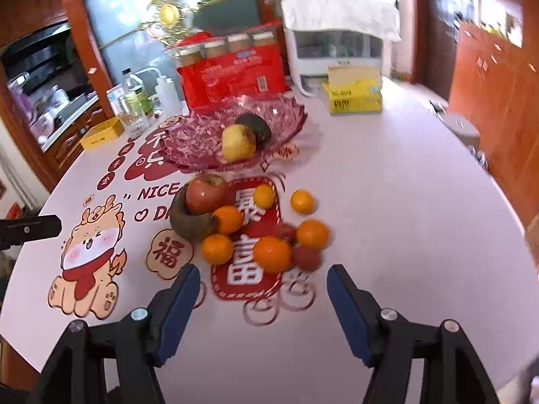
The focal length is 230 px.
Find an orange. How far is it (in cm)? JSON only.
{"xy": [272, 252], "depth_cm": 25.0}
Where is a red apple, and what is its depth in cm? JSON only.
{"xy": [208, 190], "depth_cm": 31.3}
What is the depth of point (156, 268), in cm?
30.1
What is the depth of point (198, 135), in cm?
47.1
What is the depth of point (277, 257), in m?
0.247
